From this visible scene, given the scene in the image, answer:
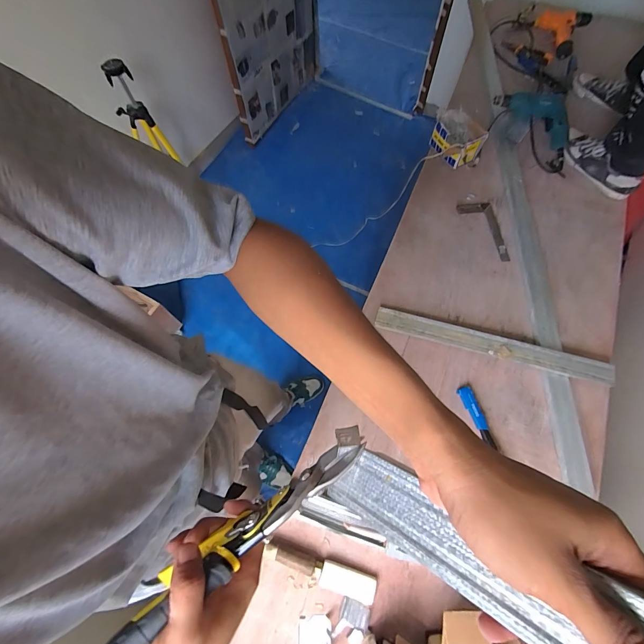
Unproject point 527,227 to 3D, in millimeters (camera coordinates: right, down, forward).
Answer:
(598, -274, 941)

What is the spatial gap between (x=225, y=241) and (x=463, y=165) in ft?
3.295

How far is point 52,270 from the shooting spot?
217mm

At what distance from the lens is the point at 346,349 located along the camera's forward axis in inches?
8.90

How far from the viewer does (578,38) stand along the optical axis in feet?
3.984

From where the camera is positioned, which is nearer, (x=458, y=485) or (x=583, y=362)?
(x=458, y=485)

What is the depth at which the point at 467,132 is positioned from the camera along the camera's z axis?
0.983m

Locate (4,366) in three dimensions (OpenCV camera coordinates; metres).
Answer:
(-0.209, 0.030, 0.218)

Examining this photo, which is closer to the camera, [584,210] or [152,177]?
[152,177]

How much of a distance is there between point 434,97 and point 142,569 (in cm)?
249.0

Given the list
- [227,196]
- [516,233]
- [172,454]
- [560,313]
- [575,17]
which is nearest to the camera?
[227,196]

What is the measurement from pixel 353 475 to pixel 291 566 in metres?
0.487

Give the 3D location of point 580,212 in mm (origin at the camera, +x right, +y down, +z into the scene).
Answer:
(758, -320, 949)

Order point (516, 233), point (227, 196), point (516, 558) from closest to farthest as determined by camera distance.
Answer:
point (516, 558), point (227, 196), point (516, 233)

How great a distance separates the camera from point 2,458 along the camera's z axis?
0.717 ft

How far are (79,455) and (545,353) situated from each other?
2.846 feet

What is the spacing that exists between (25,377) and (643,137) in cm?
136.1

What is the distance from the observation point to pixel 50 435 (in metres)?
0.253

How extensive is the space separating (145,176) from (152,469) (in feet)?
0.955

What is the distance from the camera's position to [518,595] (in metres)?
0.177

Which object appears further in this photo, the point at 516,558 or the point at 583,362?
the point at 583,362

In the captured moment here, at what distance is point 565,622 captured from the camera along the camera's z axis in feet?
0.530

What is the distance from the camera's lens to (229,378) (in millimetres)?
541
